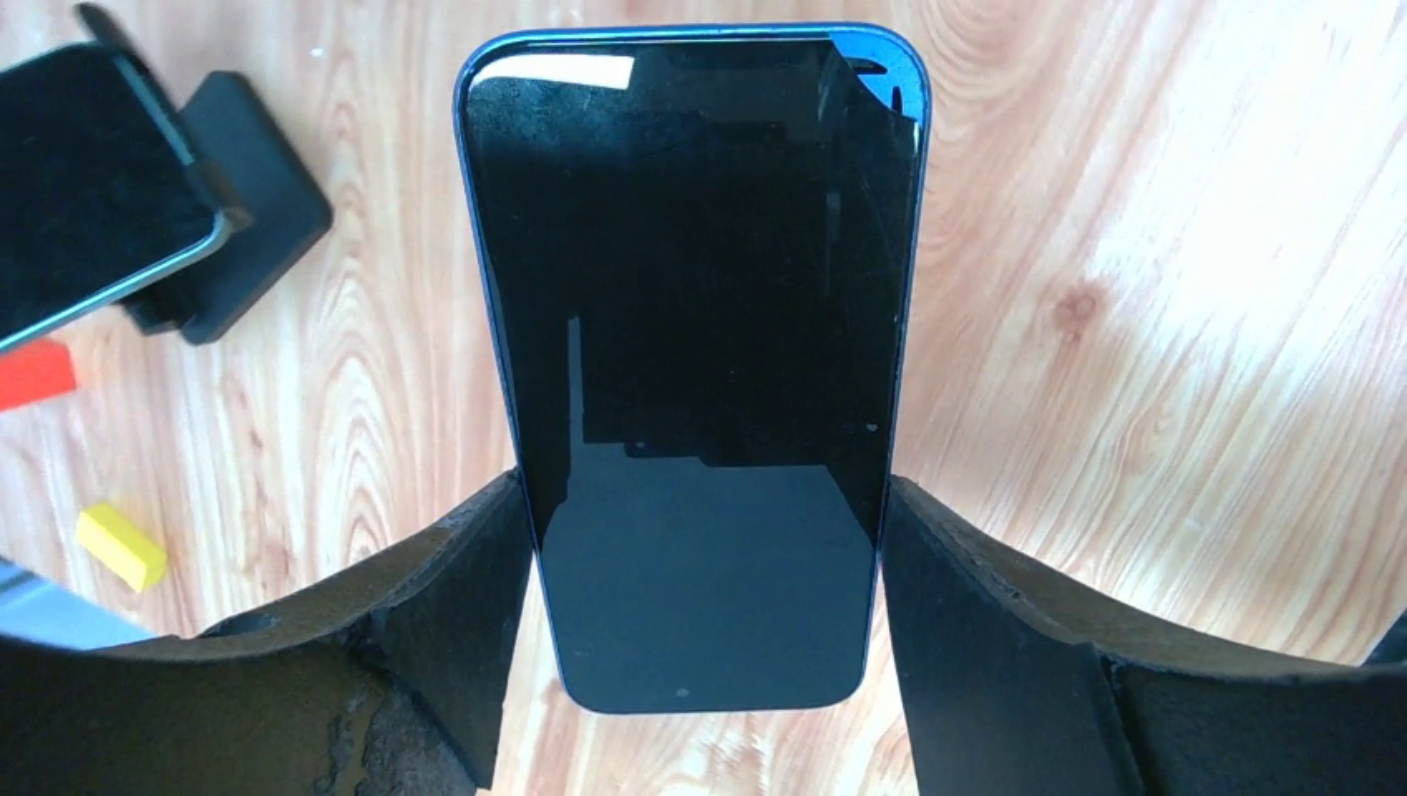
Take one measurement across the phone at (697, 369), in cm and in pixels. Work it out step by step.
Actual size ≈ 6.9 cm
Opposite edges: (500, 375), (902, 363)
Size in pixels = √((902 - 500)² + (375 - 363)²) = 402 px
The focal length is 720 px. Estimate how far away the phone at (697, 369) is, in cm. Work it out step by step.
Distance from the camera = focal length × actual size / size in pixels = 720 × 6.9 / 402 = 12.4 cm
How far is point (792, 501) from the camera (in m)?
0.137
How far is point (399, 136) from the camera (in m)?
0.265
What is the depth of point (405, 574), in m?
0.091
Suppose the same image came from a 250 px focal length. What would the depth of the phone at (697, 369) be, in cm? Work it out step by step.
Distance from the camera = focal length × actual size / size in pixels = 250 × 6.9 / 402 = 4.3 cm
